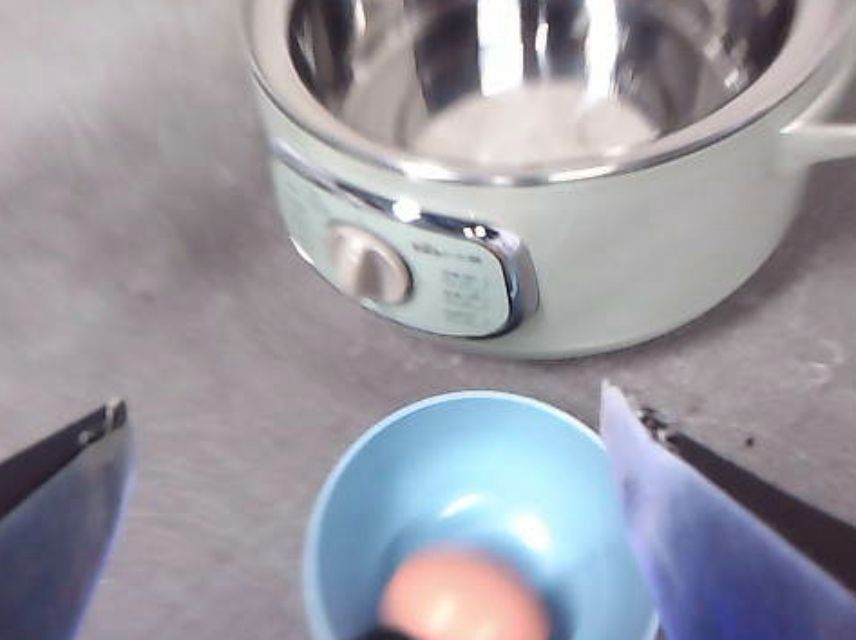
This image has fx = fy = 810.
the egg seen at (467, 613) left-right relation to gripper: Right.
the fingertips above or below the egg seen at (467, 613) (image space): Above.
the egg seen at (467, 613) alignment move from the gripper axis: Right by 3.3 centimeters and down by 14.8 centimeters.
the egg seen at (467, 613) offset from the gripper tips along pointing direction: 11.0 centimeters.
